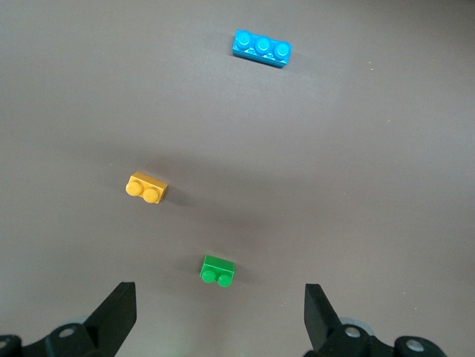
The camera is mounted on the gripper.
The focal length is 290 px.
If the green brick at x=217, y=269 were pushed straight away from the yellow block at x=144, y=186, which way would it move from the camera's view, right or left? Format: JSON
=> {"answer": "right"}
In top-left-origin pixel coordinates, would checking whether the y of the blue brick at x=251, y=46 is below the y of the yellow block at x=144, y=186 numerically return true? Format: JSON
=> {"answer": "yes"}
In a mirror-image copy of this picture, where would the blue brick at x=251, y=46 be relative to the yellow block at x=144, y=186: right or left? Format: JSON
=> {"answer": "left"}
